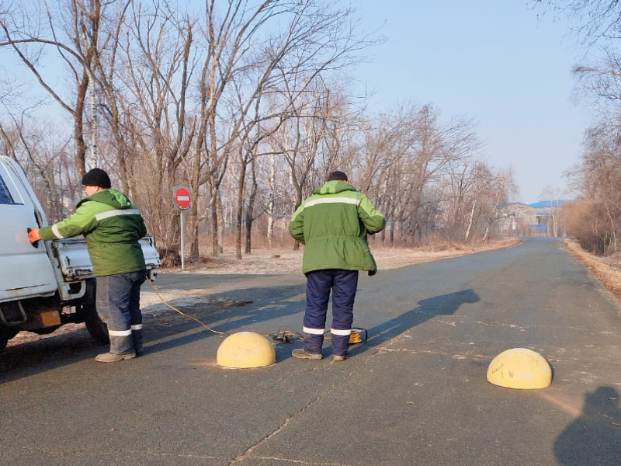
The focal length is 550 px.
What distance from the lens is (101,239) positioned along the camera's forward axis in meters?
5.65

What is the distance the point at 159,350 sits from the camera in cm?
631

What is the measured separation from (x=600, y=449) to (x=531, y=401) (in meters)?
1.00

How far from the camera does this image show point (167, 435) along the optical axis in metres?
3.68

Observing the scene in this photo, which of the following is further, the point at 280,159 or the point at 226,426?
the point at 280,159

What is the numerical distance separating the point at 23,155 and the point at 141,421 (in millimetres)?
43880

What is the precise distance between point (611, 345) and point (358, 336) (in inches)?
126

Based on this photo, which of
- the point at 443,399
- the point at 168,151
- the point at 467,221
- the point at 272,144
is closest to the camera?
the point at 443,399

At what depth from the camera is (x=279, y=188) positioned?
163ft

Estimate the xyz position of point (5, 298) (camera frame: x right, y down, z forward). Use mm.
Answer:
(-2680, 577, 4805)

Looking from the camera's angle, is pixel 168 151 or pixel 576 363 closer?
pixel 576 363

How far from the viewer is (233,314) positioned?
29.7 feet

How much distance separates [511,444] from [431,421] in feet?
2.01

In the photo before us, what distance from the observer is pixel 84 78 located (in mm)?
20062

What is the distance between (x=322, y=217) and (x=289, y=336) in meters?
1.79

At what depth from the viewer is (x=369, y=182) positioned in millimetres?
41344

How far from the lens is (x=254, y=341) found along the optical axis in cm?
566

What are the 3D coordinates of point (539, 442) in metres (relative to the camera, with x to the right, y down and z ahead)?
(1.54, 1.40, 3.66)

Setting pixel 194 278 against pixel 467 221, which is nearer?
pixel 194 278

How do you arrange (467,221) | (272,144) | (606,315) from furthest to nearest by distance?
1. (467,221)
2. (272,144)
3. (606,315)

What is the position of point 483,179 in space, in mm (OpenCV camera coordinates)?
(19653, -6139, 62156)

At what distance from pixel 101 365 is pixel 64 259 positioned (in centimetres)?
115

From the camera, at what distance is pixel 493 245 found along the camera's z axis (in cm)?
6494
